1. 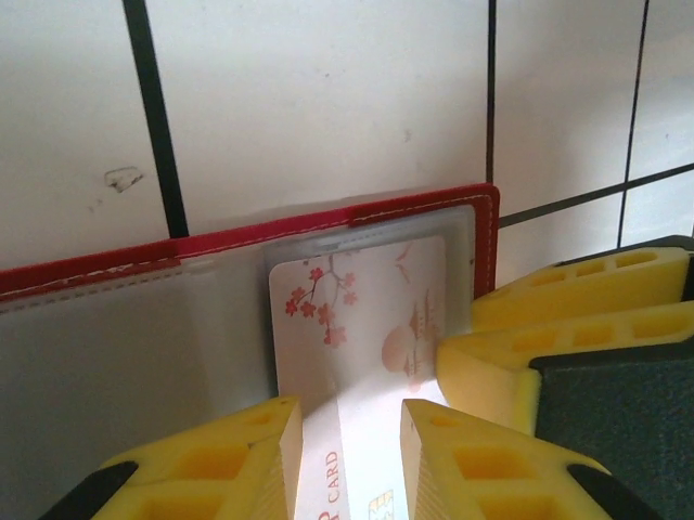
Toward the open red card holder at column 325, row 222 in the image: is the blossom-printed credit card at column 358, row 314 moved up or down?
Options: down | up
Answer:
up
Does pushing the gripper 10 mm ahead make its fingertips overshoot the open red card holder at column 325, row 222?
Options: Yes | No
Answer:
No
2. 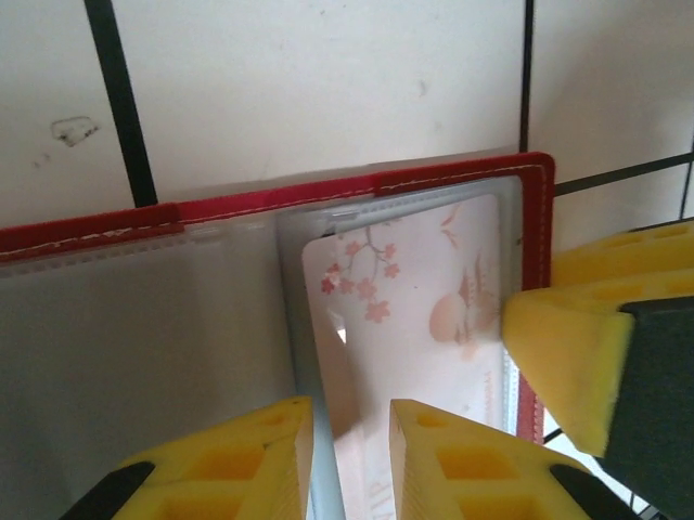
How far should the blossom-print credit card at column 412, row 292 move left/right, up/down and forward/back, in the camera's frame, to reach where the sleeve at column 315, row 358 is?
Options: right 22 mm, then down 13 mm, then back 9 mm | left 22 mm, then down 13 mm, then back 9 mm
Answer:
left 22 mm, then down 13 mm, then back 9 mm
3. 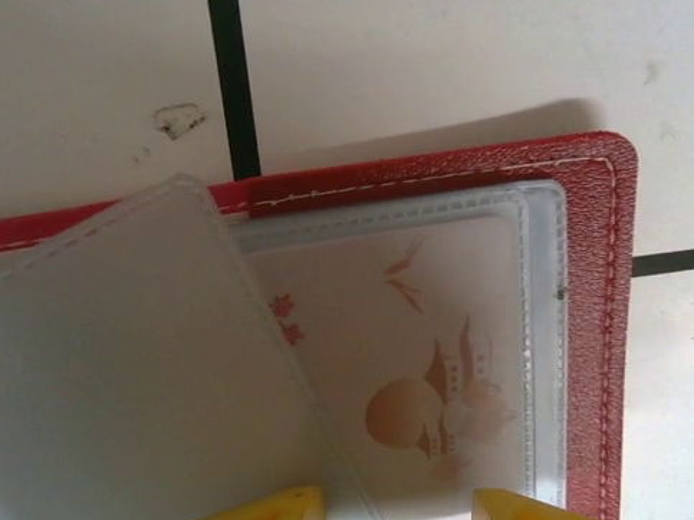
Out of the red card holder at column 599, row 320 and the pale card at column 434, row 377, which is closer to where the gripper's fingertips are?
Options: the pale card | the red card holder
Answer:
the pale card
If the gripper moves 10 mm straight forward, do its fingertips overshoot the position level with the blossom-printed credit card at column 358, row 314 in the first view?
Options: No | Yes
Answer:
No
